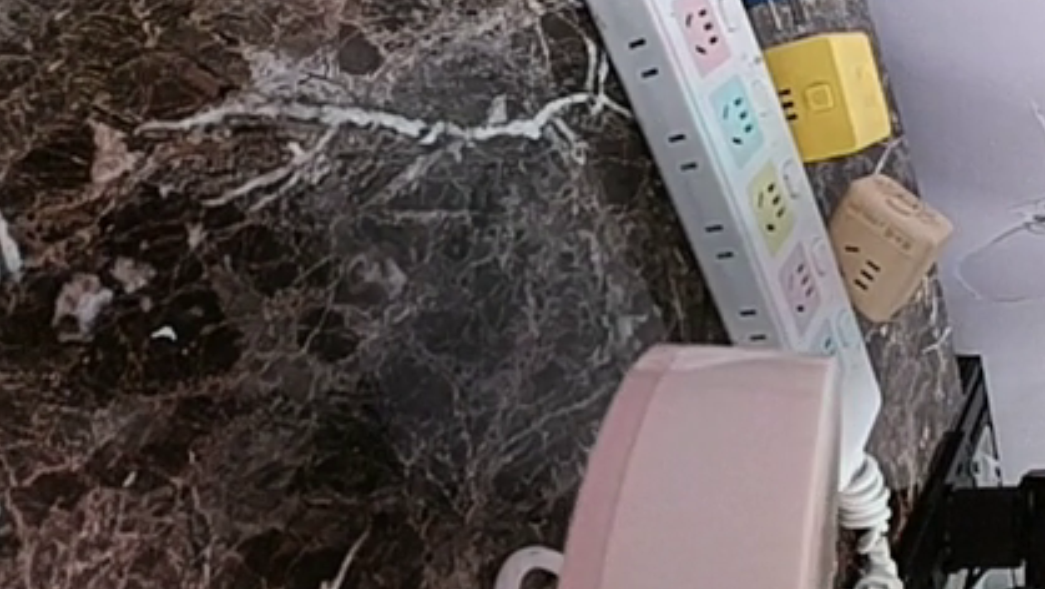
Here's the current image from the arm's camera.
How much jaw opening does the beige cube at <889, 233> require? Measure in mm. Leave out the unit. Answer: 59
